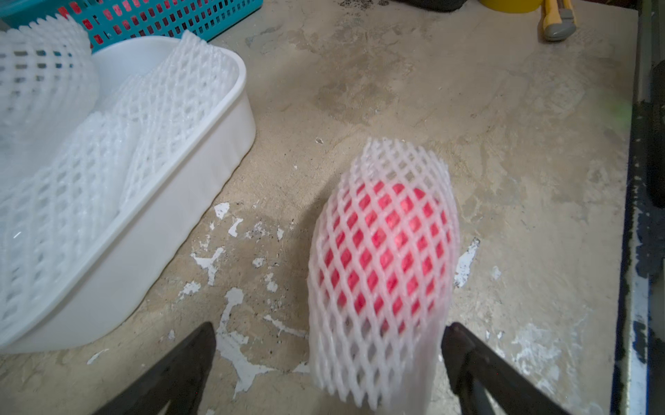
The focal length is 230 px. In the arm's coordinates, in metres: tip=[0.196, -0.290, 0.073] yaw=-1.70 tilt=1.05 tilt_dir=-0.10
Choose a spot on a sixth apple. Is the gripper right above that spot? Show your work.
Sixth apple: pixel (396, 238)
Spot straight below the gripper: (337, 347)
Error right in the image ≈ 0.030 m
Error up in the image ≈ 0.035 m
Image right, in the arm's axes = (cos(yaw), sin(yaw)) = (cos(-1.70), sin(-1.70)) = (-0.129, -0.992)
Image up, in the arm's axes = (-sin(yaw), cos(yaw)) = (0.992, -0.129)
Move = error right · image right + error up · image up = 0.030 · (-0.129, -0.992) + 0.035 · (0.992, -0.129) = (0.031, -0.034) m
Target = tip + move = (0.196, -0.290) + (0.031, -0.034) = (0.227, -0.324) m
Length of the move = √(0.031² + (-0.034)²) = 0.046 m
Lined up (within 0.02 m)? 0.046 ≥ 0.02, so no
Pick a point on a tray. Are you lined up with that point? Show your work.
Tray: pixel (201, 201)
Spot straight below the gripper: (337, 347)
Error right in the image ≈ -0.105 m
Error up in the image ≈ 0.094 m
Image right, in the arm's axes = (cos(yaw), sin(yaw)) = (cos(-1.70), sin(-1.70)) = (-0.129, -0.992)
Image up, in the arm's axes = (-sin(yaw), cos(yaw)) = (0.992, -0.129)
Move = error right · image right + error up · image up = -0.105 · (-0.129, -0.992) + 0.094 · (0.992, -0.129) = (0.107, 0.092) m
Target = tip + move = (0.196, -0.290) + (0.107, 0.092) = (0.303, -0.198) m
Length of the move = √(0.107² + 0.092²) = 0.141 m
Lined up (within 0.02 m)? 0.141 ≥ 0.02, so no
